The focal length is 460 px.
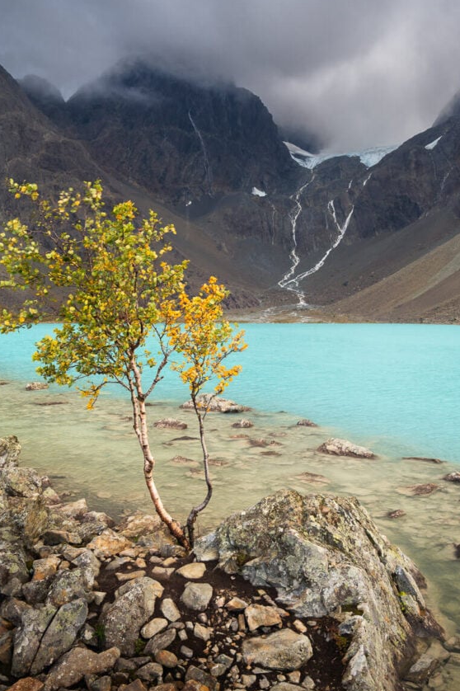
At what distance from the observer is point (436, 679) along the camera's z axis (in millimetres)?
8597

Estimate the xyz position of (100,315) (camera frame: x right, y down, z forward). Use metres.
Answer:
(-3.17, -0.73, 11.14)

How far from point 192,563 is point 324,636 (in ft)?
9.82

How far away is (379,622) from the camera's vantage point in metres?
8.60

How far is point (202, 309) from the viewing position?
11922 mm

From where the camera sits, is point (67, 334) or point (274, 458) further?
point (274, 458)

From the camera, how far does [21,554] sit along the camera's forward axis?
9294 millimetres

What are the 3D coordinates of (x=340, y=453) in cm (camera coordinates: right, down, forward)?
(590, 573, 2430)

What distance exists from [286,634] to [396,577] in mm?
4267

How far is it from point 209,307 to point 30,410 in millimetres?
27564

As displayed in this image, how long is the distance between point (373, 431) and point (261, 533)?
928 inches

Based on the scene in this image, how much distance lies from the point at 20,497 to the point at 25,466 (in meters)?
9.06

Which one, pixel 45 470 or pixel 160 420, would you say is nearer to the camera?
pixel 45 470

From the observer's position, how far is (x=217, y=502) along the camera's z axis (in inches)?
679

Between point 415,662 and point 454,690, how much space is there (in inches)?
29.3

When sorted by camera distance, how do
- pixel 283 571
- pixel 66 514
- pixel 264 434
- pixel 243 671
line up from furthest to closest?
pixel 264 434
pixel 66 514
pixel 283 571
pixel 243 671

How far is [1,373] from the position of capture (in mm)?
54851

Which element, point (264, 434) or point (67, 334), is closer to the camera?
point (67, 334)

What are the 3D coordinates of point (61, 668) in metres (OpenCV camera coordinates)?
(-2.51, 4.80, 6.87)

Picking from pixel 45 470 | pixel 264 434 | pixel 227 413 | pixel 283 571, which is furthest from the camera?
pixel 227 413

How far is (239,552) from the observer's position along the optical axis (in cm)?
955

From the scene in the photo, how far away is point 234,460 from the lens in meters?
22.8

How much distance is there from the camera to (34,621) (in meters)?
7.45
